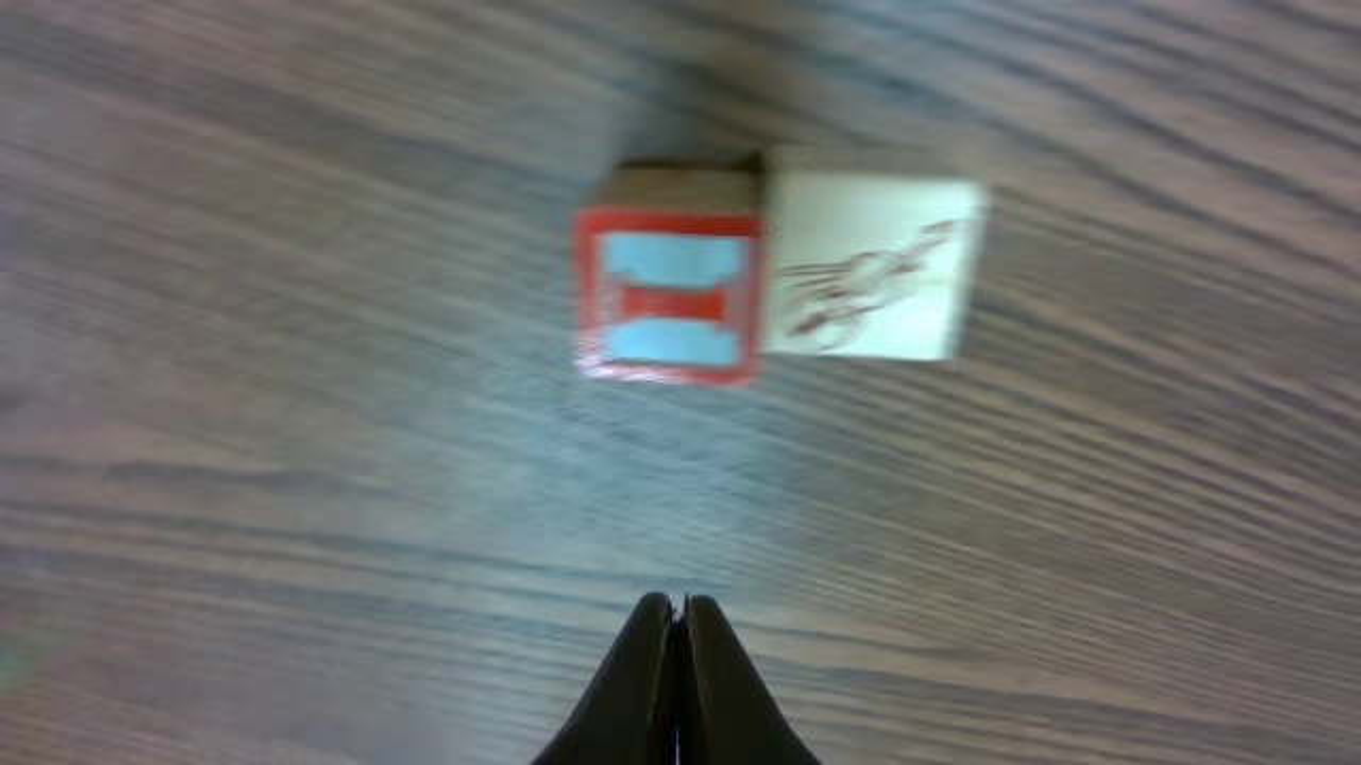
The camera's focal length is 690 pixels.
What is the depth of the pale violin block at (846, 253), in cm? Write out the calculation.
Physical span ≈ 3.1 cm
Edges: (768, 251), (974, 257)
Span in pixels = √((974 - 768)² + (257 - 251)²) = 206 px
Depth = focal length × physical span / span in pixels = 690 × 3.1 / 206 = 10.4 cm
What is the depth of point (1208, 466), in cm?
15.0
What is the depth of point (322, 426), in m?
0.167
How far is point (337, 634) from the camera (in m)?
0.202
